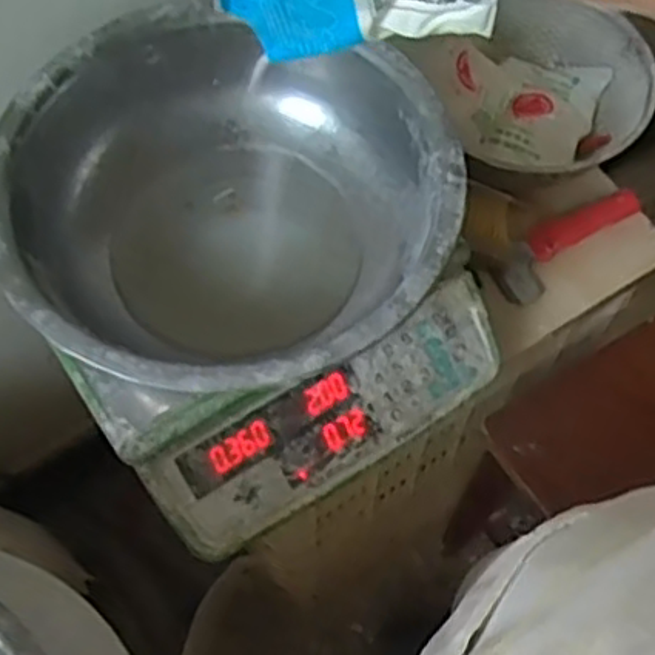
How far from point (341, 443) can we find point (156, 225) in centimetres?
23.4

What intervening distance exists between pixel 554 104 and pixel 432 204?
0.334 metres

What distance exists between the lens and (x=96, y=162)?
685 millimetres

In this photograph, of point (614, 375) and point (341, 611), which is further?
point (341, 611)

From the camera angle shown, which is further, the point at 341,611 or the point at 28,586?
the point at 341,611

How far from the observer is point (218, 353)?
2.195ft

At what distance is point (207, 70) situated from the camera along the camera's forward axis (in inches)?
28.26

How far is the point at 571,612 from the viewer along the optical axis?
33.0 centimetres

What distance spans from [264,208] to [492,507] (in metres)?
0.512

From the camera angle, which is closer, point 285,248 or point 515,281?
point 285,248

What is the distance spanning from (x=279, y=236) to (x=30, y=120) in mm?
212

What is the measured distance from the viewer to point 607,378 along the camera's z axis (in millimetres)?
907

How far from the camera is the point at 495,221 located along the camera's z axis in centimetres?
86.1

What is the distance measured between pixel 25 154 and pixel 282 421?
0.282 m

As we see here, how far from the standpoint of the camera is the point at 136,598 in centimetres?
120.2

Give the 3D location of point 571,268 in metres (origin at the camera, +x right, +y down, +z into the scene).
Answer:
(0.238, -0.057, 0.832)

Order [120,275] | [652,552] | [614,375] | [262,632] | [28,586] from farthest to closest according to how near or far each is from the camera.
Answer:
[262,632]
[614,375]
[120,275]
[28,586]
[652,552]

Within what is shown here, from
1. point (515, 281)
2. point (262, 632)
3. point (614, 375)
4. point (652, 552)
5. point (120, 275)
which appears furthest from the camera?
point (262, 632)

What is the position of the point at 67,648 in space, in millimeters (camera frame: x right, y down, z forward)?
(-164, 202, 538)

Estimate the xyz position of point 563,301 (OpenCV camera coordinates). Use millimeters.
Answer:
(227, -25, 820)

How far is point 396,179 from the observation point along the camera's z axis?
70.5cm

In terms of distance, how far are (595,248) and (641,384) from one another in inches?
6.62

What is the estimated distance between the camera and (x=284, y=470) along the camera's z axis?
2.248 ft
